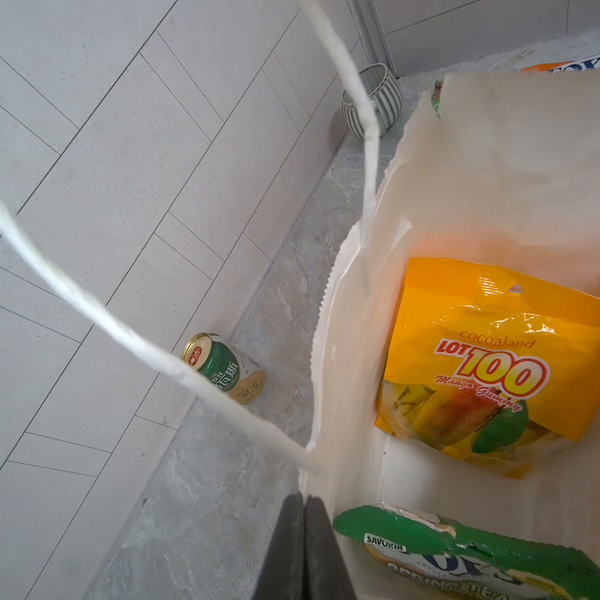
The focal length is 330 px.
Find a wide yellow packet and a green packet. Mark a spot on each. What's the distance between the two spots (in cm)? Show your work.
Wide yellow packet: at (508, 348), depth ≈ 20.2 cm
Green packet: at (465, 561), depth ≈ 16.0 cm
Gap across the image ≈ 10.3 cm
Depth gap = 20.2 - 16.0 = 4.2 cm
Distance = √(gap across the image² + depth gap²) = √(10.3² + 4.2²) = 11.1 cm
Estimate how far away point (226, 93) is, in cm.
51.5
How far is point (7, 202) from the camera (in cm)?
37.4
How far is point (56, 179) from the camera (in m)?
0.40
